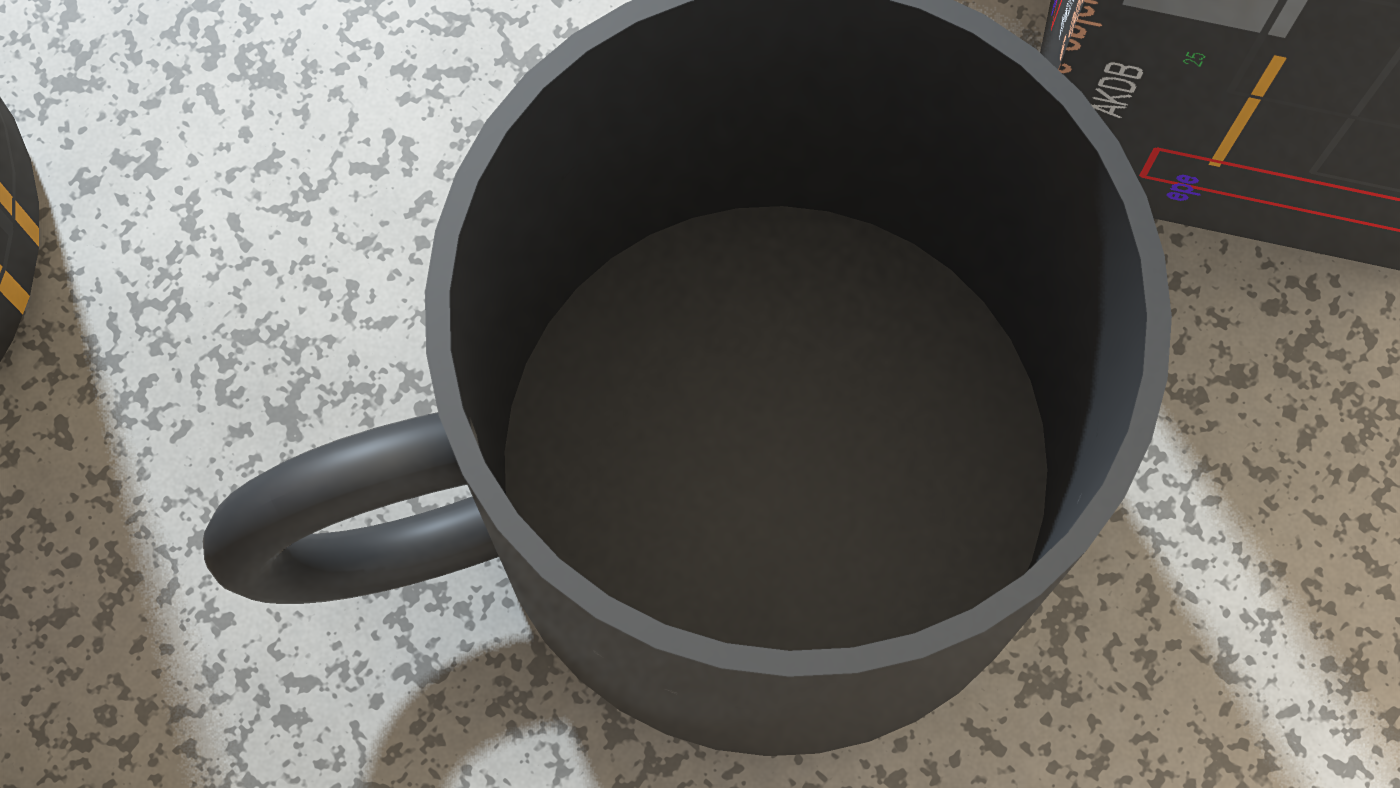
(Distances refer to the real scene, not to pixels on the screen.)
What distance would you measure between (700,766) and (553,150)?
10.0 cm

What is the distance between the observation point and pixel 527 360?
346 millimetres

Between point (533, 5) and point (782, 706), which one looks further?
point (533, 5)

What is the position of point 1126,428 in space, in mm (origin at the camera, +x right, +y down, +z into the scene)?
(52, 4, 264)

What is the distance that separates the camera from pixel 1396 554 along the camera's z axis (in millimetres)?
342

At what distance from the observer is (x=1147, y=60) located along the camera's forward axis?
303 millimetres

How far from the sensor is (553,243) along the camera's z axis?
32.2 cm

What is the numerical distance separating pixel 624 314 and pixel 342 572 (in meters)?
0.066

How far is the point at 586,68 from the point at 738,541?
90mm

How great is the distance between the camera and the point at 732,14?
0.930ft

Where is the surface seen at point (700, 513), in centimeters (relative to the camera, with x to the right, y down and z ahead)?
(0.0, 1.9, 33.9)

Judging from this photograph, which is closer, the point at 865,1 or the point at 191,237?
the point at 865,1

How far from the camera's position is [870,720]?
30.5 cm

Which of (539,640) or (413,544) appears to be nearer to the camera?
(413,544)

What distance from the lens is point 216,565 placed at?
0.284m

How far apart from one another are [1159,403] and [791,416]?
0.299 ft

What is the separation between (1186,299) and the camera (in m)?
0.353
